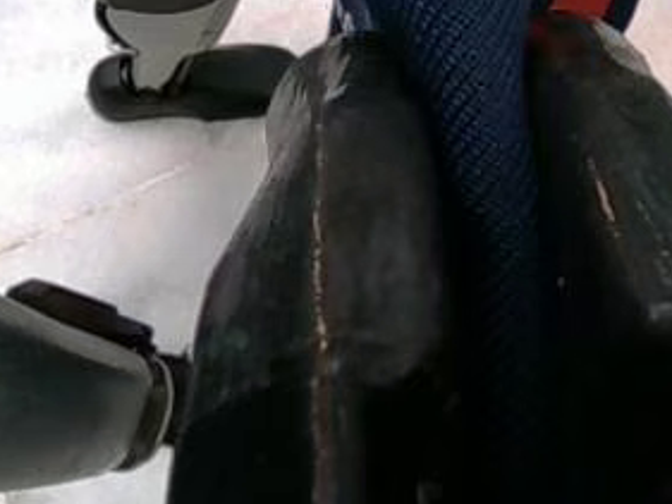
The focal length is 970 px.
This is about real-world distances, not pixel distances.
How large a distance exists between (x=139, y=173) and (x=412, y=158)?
835 mm

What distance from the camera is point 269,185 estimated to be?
0.067 m

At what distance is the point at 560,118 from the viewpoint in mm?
68

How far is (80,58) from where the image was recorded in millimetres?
899

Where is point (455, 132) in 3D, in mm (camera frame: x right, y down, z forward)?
(9, -9, 68)

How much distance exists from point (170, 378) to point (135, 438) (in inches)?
2.33

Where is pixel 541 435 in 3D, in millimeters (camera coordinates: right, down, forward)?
(15, 13, 70)

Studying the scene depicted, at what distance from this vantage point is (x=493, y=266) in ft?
0.224

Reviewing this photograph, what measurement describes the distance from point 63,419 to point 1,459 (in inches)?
1.34

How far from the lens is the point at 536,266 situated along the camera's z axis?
0.069 metres

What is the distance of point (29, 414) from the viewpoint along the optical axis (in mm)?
382

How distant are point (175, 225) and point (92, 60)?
0.179m

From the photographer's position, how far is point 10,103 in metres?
0.891

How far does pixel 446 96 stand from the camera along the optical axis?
69 mm

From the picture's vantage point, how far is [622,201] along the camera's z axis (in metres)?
0.062

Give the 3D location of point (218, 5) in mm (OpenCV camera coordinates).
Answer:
(-72, -151, 581)
